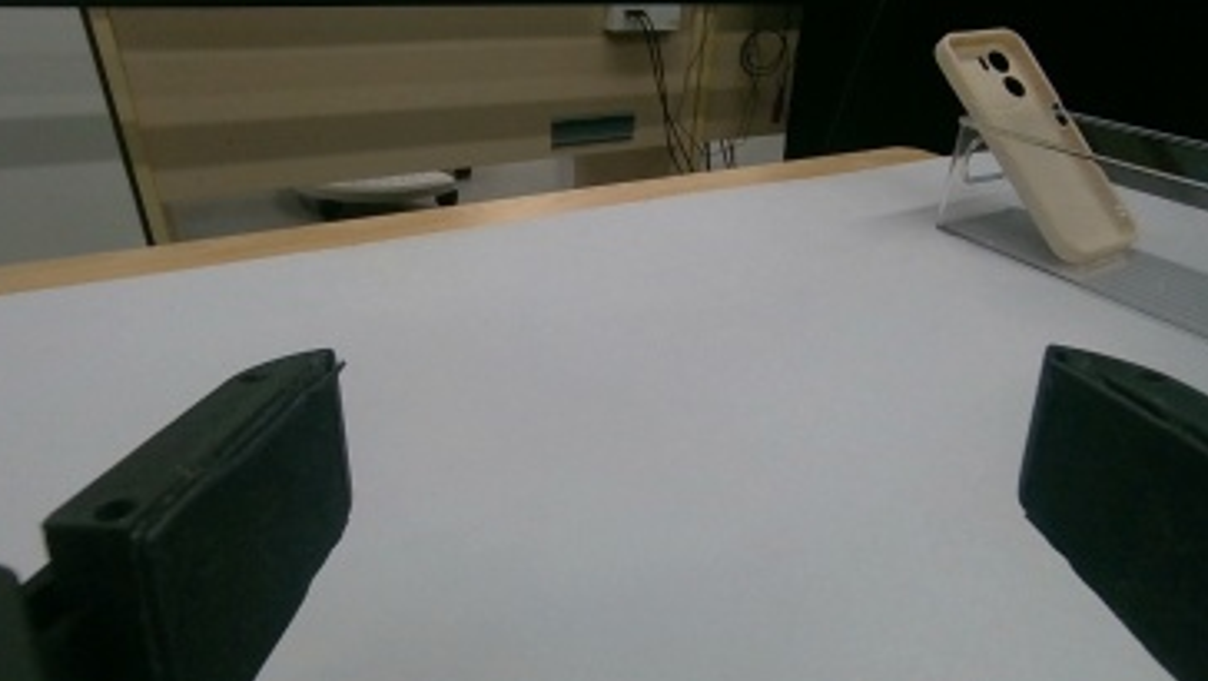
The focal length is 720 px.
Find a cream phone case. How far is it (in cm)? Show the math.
Pixel: (1080, 214)
Opposite edges: (966, 30), (1105, 257)
Apparent size = sqrt((1105 - 966)**2 + (257 - 30)**2) = 266 px
Physical size ~ 17.3 cm
Distance from the camera = focal length * physical size / apparent size = 720 * 17.3 / 266 = 46.8 cm
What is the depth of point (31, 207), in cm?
116.9
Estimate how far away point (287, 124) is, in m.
1.330
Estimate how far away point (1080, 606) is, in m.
0.210
